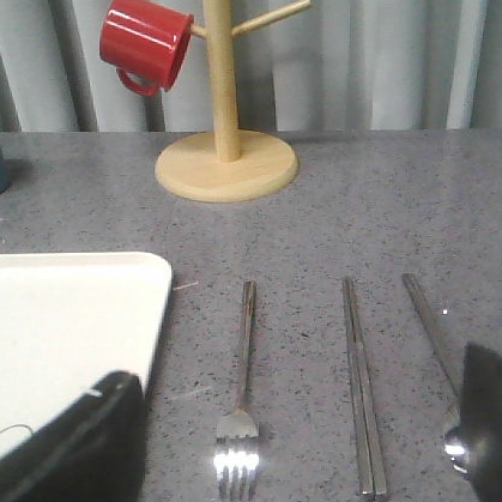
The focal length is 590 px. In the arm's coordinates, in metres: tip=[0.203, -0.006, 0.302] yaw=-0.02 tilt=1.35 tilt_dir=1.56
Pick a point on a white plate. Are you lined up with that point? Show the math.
White plate: at (17, 332)
Where the gripper would land if lowered vertically: below the picture
Gap right in the picture ≈ -0.210 m
Gap up in the picture ≈ 0.236 m
Picture right, in the arm's axes = (cos(yaw), sin(yaw)) = (cos(-0.02), sin(-0.02)) = (1.000, -0.020)
Picture up, in the arm's axes = (-sin(yaw), cos(yaw)) = (0.020, 1.000)
Move = gap right × picture right + gap up × picture up = -0.210 × (1.000, -0.020) + 0.236 × (0.020, 1.000) = (-0.205, 0.240) m
New position = tip + move = (0.203, -0.006) + (-0.205, 0.240) = (-0.002, 0.234) m
Distance to move = √((-0.205)² + 0.240²) = 0.316 m
Lined up (within 0.02 m)? 0.316 ≥ 0.02, so no
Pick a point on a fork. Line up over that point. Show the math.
Fork: at (235, 459)
Where the gripper would land if lowered vertically: below the picture
Gap right in the picture ≈ -0.050 m
Gap up in the picture ≈ 0.132 m
Picture right, in the arm's axes = (cos(yaw), sin(yaw)) = (cos(-0.02), sin(-0.02)) = (1.000, -0.020)
Picture up, in the arm's axes = (-sin(yaw), cos(yaw)) = (0.020, 1.000)
Move = gap right × picture right + gap up × picture up = -0.050 × (1.000, -0.020) + 0.132 × (0.020, 1.000) = (-0.047, 0.133) m
New position = tip + move = (0.203, -0.006) + (-0.047, 0.133) = (0.156, 0.127) m
Distance to move = √((-0.047)² + 0.133²) = 0.141 m
Lined up to begin with (within 0.02 m)? 0.141 ≥ 0.02, so no
